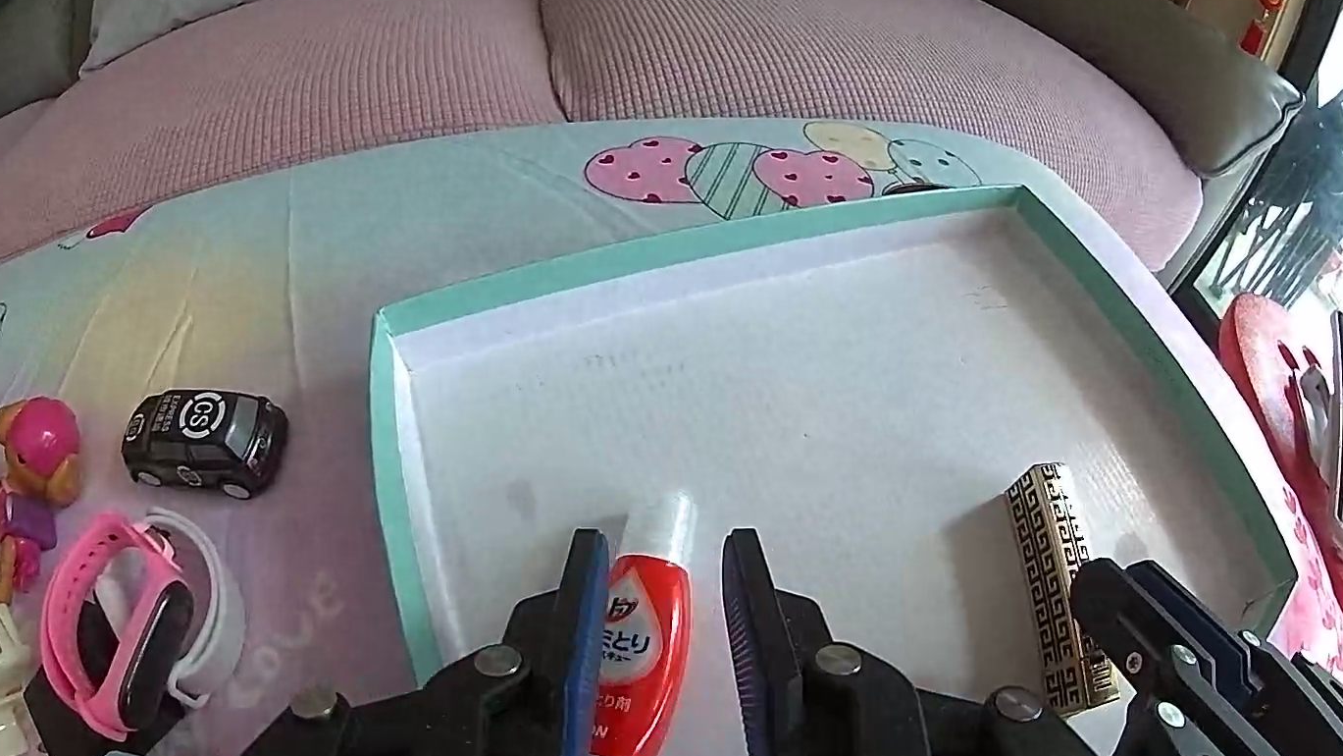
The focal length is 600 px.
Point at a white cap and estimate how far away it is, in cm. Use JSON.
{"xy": [659, 526], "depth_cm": 15.3}
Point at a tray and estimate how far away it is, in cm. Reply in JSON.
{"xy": [845, 380], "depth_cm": 20.3}
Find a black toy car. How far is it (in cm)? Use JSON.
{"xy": [196, 438], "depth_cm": 14.8}
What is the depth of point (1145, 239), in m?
0.515
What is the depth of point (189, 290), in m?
0.212
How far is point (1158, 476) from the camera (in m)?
0.185
